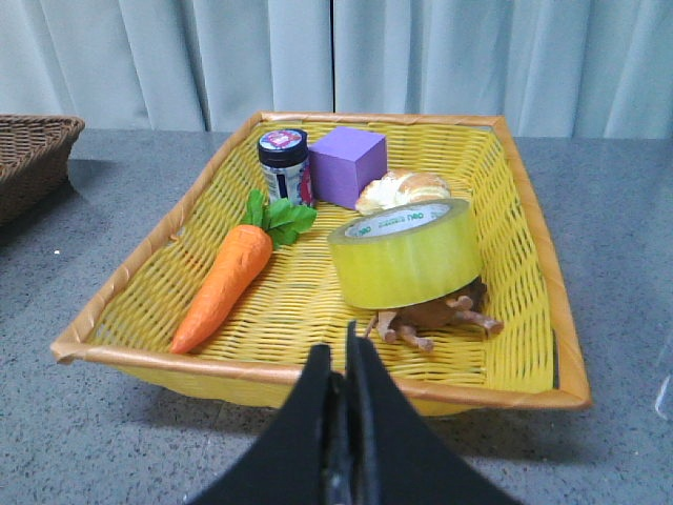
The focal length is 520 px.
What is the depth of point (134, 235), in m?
0.526
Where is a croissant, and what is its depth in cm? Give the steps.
Pixel: (401, 186)
Edge pixels: (359, 196), (442, 179)
Size in the image = sqrt((442 - 359)^2 + (196 - 179)^2) = 85 px
True size ≈ 8.2 cm
Distance from the camera = focal length * true size / size in the image = 520 * 8.2 / 85 = 50.2 cm
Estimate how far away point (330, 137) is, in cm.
54.0
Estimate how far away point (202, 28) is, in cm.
69.6
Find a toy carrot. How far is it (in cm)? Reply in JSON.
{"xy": [269, 226], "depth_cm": 47.3}
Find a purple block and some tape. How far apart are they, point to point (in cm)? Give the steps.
Purple block: pixel (349, 157), depth ≈ 50.1 cm
Tape: pixel (412, 253), depth ≈ 34.3 cm
Gap across the image ≈ 9.6 cm
Depth gap = 50.1 - 34.3 = 15.8 cm
Distance = sqrt(gap across the image^2 + depth gap^2) = sqrt(9.6^2 + 15.8^2) = 18.5 cm
